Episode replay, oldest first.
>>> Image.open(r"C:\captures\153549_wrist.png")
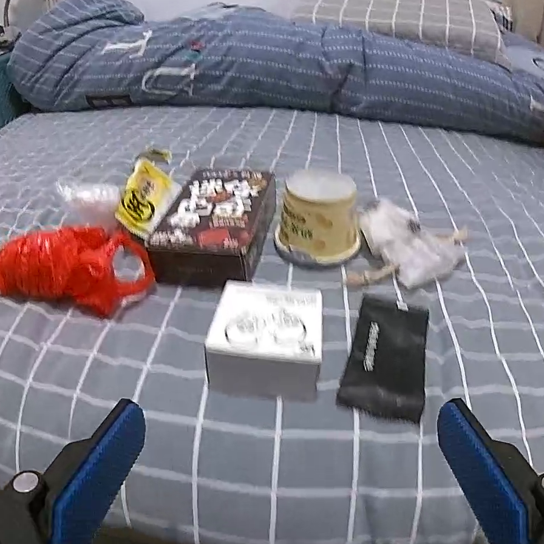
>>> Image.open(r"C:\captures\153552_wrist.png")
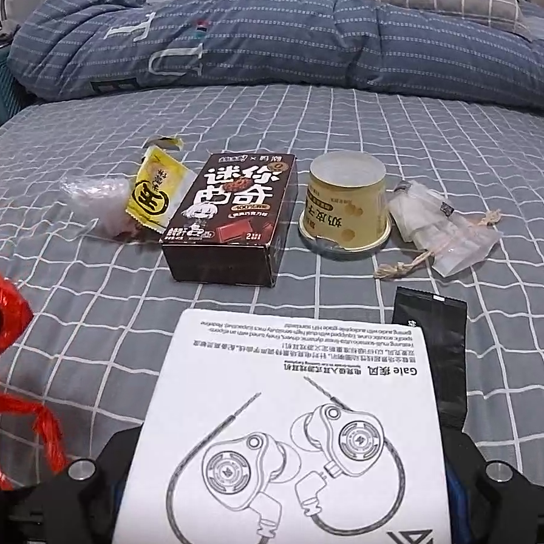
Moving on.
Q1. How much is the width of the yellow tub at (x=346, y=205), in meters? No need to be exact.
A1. 0.07 meters.

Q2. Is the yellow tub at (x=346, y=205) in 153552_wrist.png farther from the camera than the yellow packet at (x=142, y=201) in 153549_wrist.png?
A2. No.

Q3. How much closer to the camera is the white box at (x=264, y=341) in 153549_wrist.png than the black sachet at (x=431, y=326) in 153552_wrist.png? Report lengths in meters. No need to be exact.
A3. 0.04 meters.

